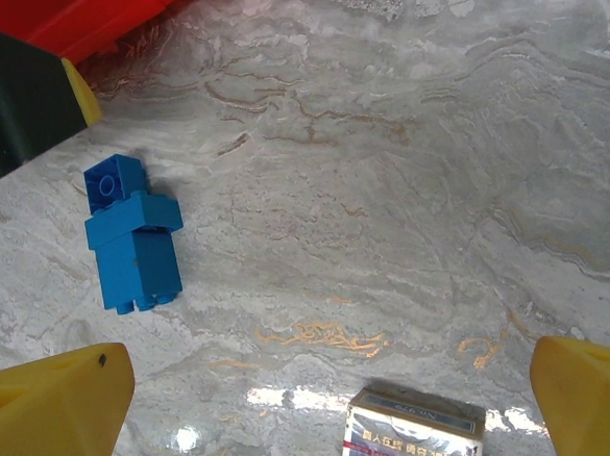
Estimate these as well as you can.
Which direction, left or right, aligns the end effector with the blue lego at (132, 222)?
left
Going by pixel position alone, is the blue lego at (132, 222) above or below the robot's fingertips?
above
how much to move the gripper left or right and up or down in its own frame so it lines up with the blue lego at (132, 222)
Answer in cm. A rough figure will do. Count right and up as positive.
(-11, -4)
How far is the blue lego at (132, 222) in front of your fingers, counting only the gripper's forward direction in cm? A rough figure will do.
14
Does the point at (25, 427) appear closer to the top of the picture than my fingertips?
no
